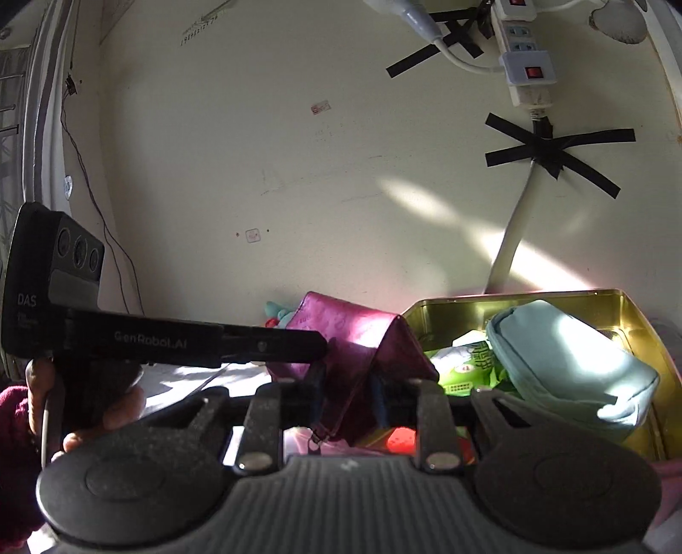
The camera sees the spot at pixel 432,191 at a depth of 16.2 in.
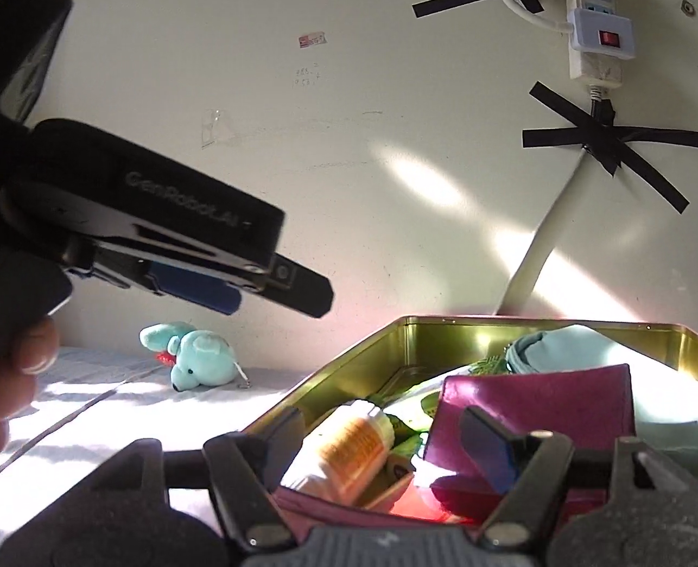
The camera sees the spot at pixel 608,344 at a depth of 10.7 in.
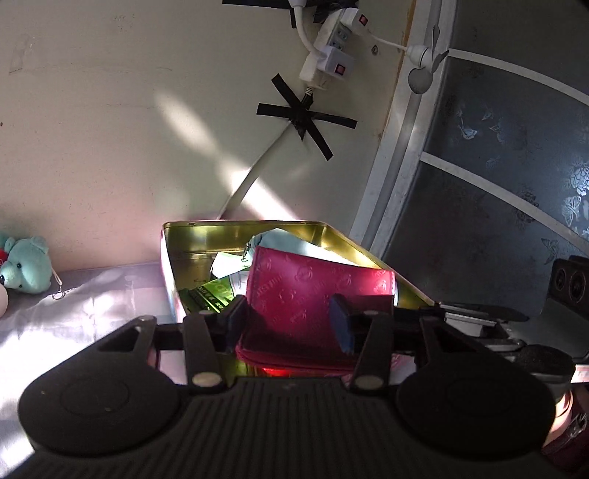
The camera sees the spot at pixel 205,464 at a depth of 1.4 in.
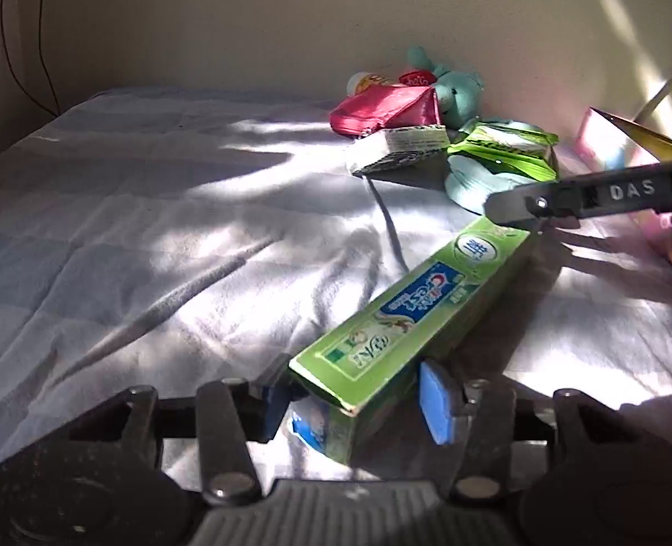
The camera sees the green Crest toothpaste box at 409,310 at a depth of 6.1 in.
